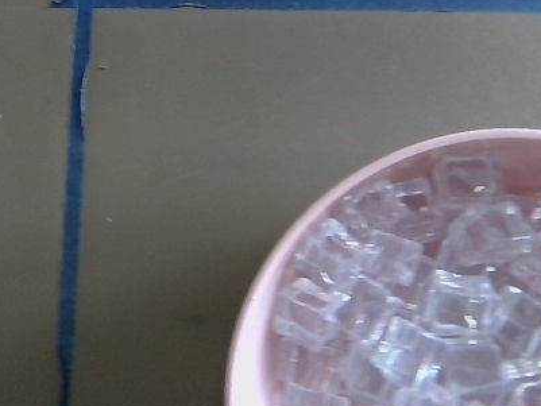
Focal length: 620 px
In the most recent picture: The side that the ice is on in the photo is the right.
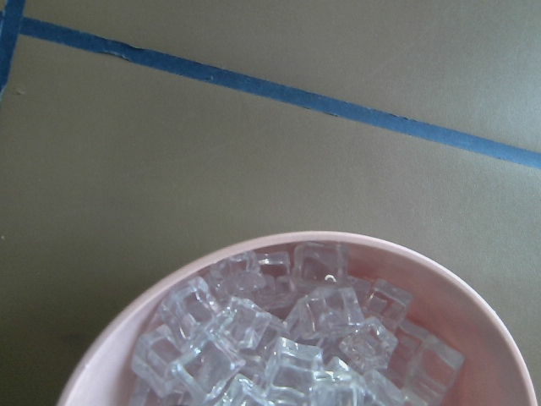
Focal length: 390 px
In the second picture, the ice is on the right.
